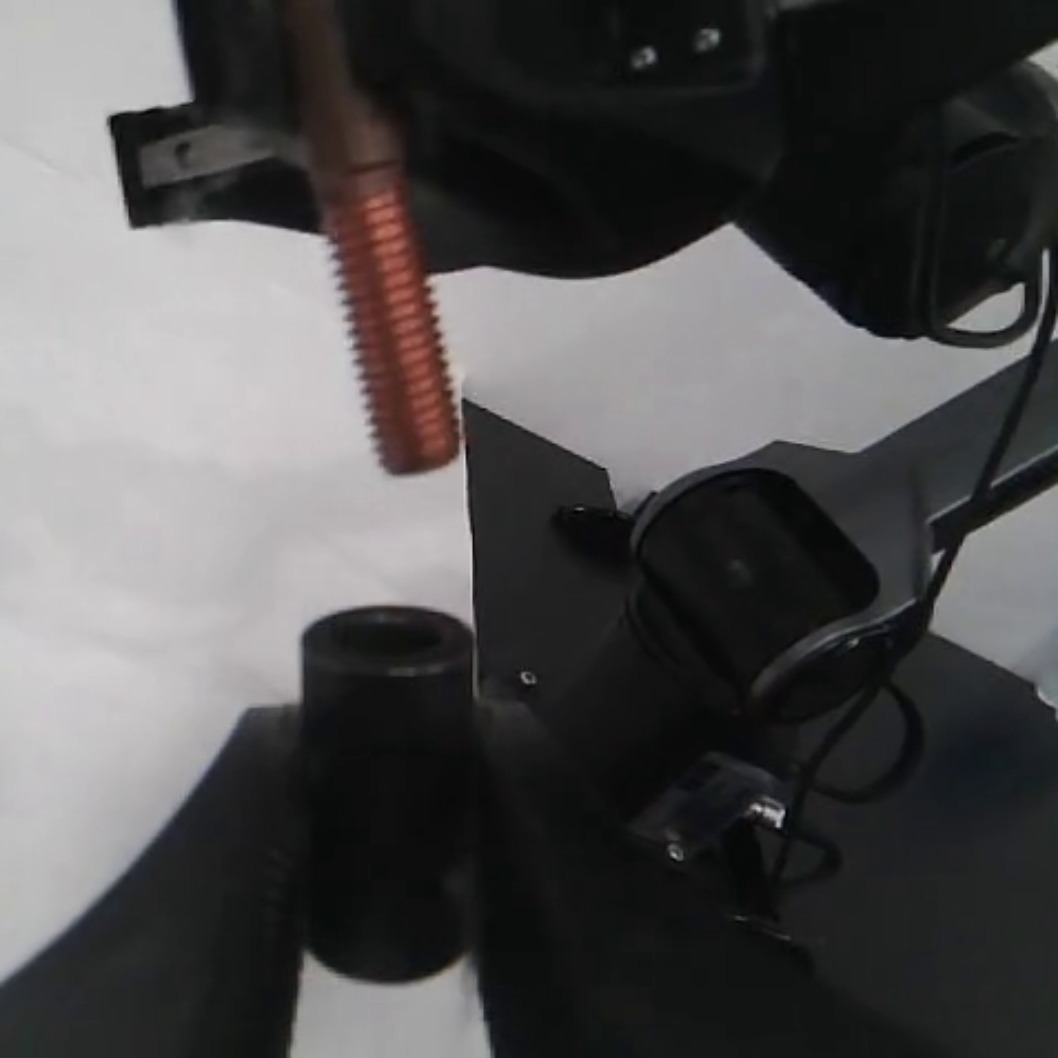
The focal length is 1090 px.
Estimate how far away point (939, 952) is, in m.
0.536
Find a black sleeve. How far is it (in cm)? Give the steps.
Pixel: (391, 728)
Edges: (387, 606), (387, 983)
Span in the image = 983 - 606 = 377 px
Actual span ≈ 3.6 cm
Depth = focal length · actual span / span in the image = 1090 · 3.6 / 377 = 10.4 cm
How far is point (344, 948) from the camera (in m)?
0.105
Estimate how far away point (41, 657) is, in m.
0.405
